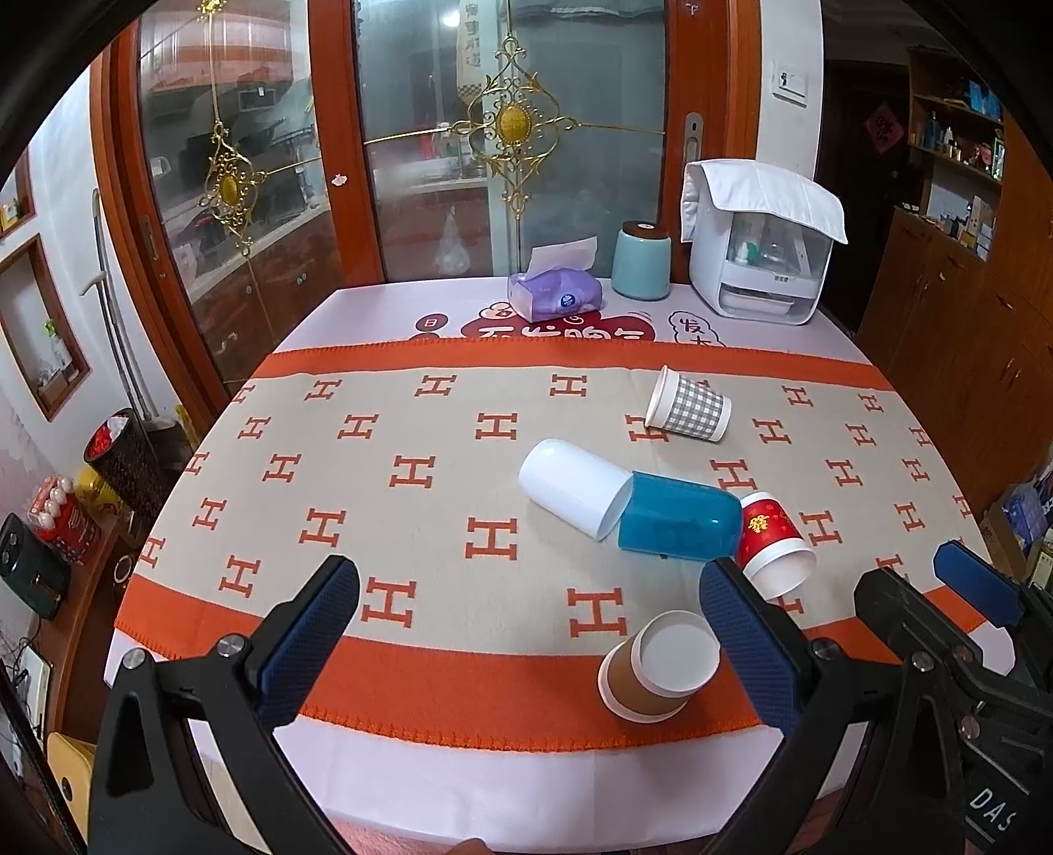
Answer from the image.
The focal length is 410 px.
With x increasing rightward in the image, would sorting the list [the red paper cup at [774, 546], the purple tissue pack] by ascending x leave it unchanged? Answer: No
If the robot must leave behind whichever item appears nearer the top of the photo, which of the teal canister or the red paper cup at [774, 546] does it take? Answer: The red paper cup
